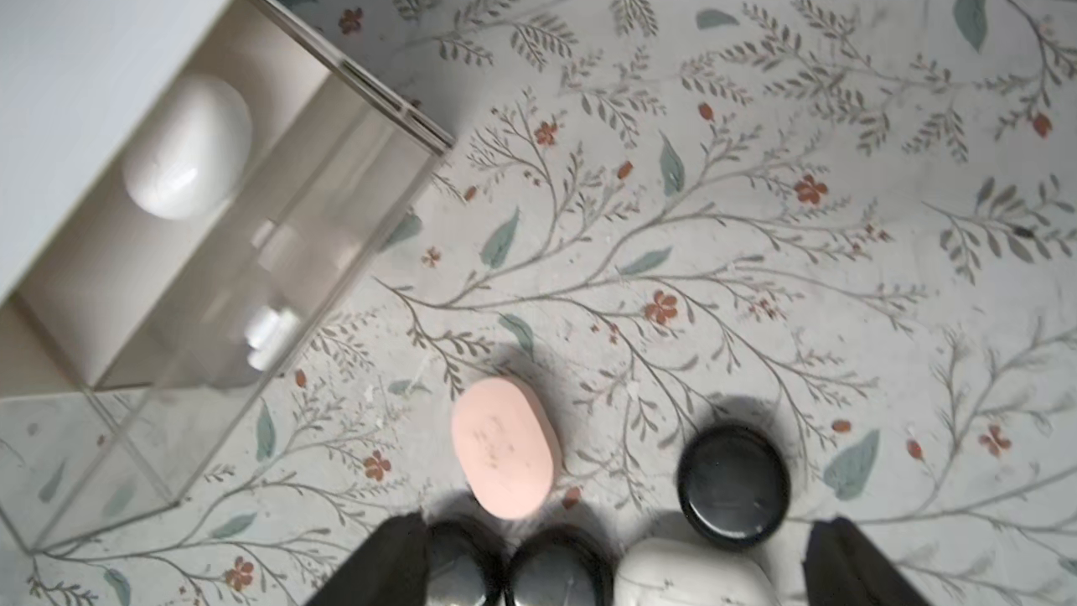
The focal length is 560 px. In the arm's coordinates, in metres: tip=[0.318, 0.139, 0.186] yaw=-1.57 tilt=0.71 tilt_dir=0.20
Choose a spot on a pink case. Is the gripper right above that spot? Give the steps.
Pink case: pixel (504, 439)
Spot straight below the gripper: (687, 431)
Gap right in the picture ≈ -0.080 m
Gap up in the picture ≈ -0.003 m
Picture right, in the arm's axes = (cos(yaw), sin(yaw)) = (cos(-1.57), sin(-1.57)) = (0.001, -1.000)
Picture up, in the arm's axes = (-sin(yaw), cos(yaw)) = (1.000, 0.001)
Move = gap right · picture right + gap up · picture up = -0.080 · (0.001, -1.000) + (-0.003) · (1.000, 0.001) = (-0.003, 0.080) m
Goal = tip + move = (0.318, 0.139) + (-0.003, 0.080) = (0.315, 0.219) m
Length of the move = √((-0.003)² + 0.080²) = 0.080 m
Lined up (within 0.02 m)? 0.080 ≥ 0.02, so no
